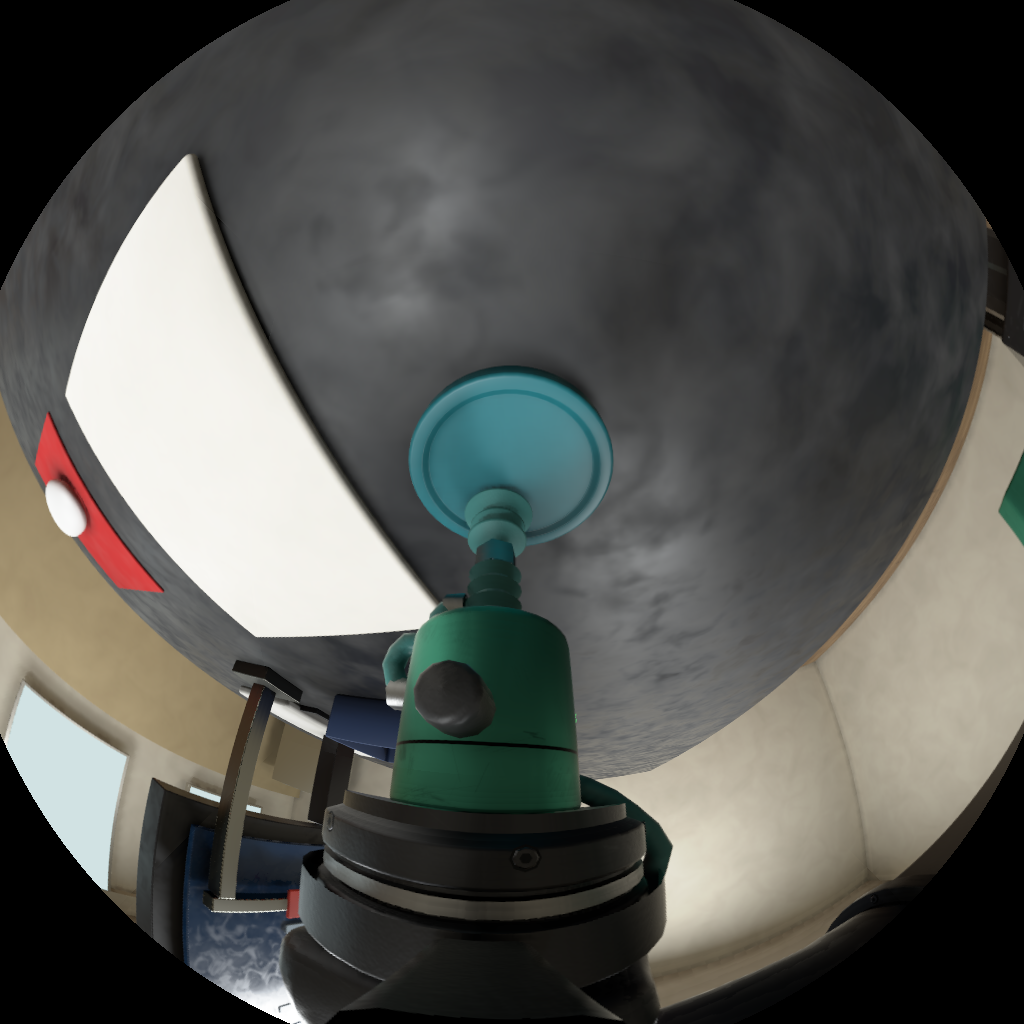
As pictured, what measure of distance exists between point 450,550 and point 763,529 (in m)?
0.158

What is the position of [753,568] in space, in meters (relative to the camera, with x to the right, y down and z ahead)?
(0.142, 0.033, 0.161)

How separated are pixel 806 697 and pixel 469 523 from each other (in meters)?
4.427

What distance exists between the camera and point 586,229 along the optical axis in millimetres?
68

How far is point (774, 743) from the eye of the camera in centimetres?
208.5

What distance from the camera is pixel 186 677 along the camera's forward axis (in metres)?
1.635

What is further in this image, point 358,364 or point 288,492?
point 288,492

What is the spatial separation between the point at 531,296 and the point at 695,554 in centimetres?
13.8

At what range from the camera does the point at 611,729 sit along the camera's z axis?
0.387 meters

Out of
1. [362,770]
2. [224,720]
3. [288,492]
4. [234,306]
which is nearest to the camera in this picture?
[234,306]

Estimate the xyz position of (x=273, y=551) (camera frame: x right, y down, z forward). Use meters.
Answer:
(-0.124, 0.021, 0.144)

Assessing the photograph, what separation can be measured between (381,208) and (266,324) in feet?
0.181

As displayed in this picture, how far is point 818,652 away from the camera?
2.351 m

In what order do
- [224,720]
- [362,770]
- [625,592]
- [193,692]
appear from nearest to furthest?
1. [625,592]
2. [193,692]
3. [224,720]
4. [362,770]

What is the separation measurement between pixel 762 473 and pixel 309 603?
249 millimetres

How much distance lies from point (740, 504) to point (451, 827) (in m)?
0.158

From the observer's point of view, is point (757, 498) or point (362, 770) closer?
point (757, 498)

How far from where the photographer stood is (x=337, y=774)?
424 millimetres

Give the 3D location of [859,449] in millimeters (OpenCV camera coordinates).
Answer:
(180, -32, 105)

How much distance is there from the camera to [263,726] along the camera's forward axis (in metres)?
0.262

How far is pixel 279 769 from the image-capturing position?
199.5cm

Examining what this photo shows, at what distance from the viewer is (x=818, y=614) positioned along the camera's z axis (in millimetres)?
212

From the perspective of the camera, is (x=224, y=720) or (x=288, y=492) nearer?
(x=288, y=492)
